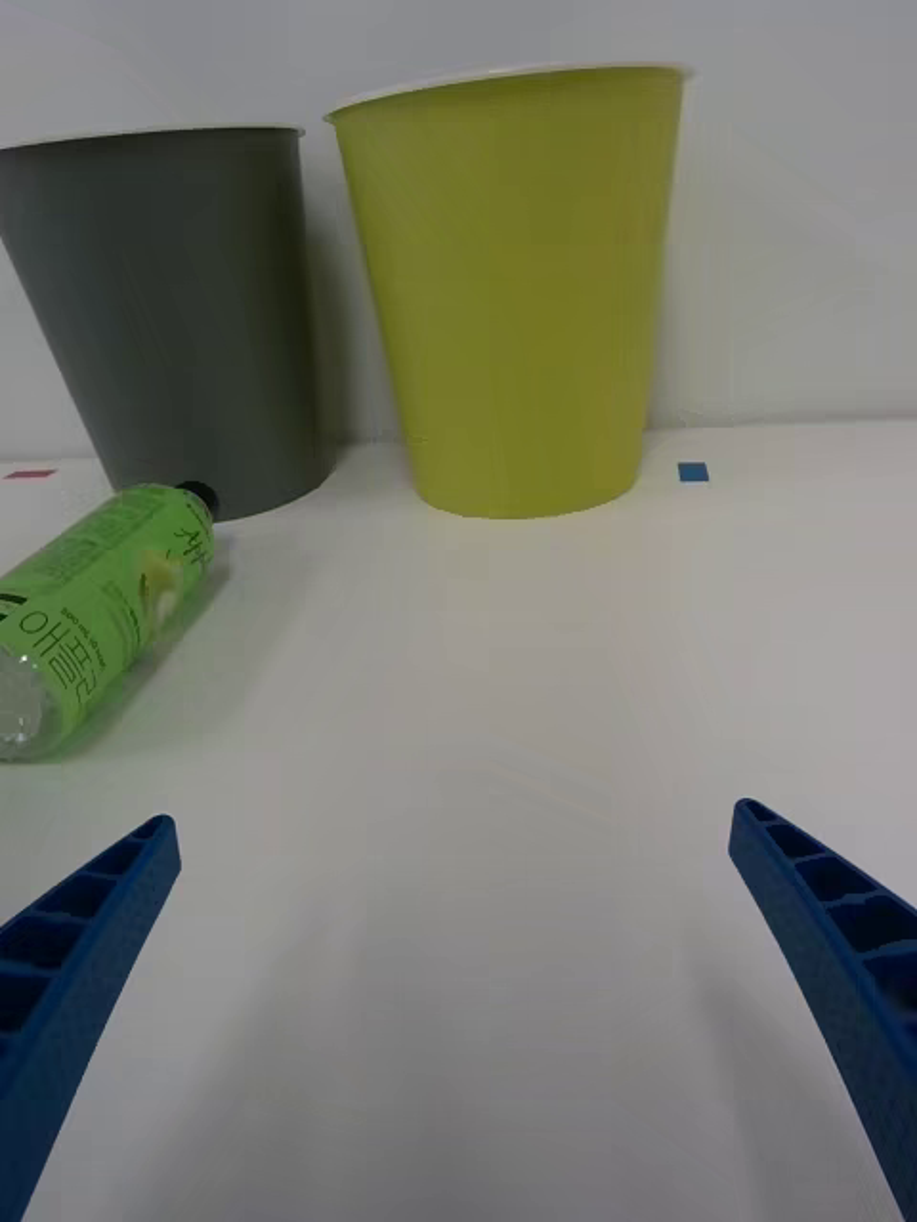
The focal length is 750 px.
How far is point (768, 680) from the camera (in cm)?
30.0
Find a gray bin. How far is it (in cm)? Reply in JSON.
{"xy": [182, 323], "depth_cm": 44.3}
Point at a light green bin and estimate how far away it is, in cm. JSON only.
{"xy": [516, 289], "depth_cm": 39.4}
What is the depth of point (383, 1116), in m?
0.17
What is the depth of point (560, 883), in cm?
22.3
